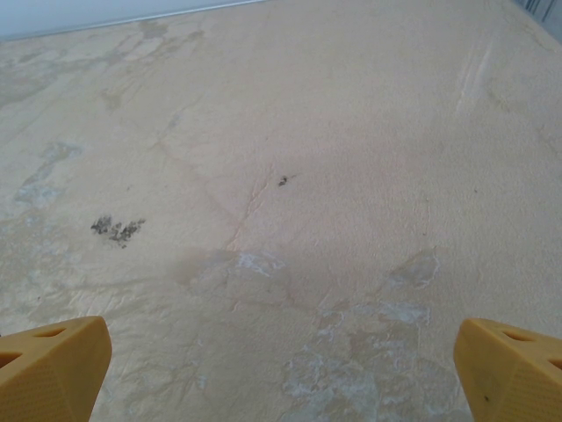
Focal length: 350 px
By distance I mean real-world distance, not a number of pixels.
Question: Tell me the distance between the point at (221, 185) and the point at (347, 43).
Answer: 178 millimeters

Question: I need to know which is nearer the camera, the point at (21, 137) or the point at (221, 185).
Answer: the point at (221, 185)

Question: Estimate how far from the lens the point at (234, 265) is.
Answer: 175 millimeters

Question: How far away from the viewer does the point at (33, 203) sit?
Answer: 216 millimeters

Question: Which is further into the scene, the point at (536, 328) or the point at (347, 43)?
Answer: the point at (347, 43)

Question: Depth to the point at (137, 374), please.
Answer: 147 millimeters

